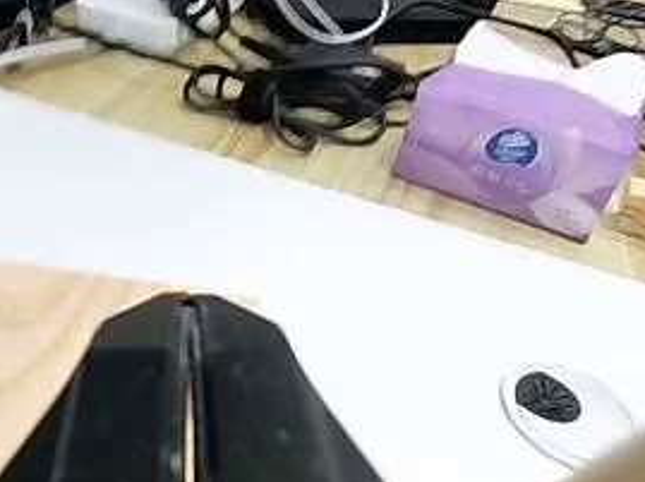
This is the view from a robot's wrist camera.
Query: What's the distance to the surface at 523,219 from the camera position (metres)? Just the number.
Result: 0.461
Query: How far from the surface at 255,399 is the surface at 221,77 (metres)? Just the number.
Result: 0.472
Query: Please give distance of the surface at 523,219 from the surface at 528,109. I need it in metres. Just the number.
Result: 0.064
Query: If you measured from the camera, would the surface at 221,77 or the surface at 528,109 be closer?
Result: surface at 528,109
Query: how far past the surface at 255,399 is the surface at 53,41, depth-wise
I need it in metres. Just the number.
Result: 0.441
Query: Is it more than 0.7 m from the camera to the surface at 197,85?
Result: no
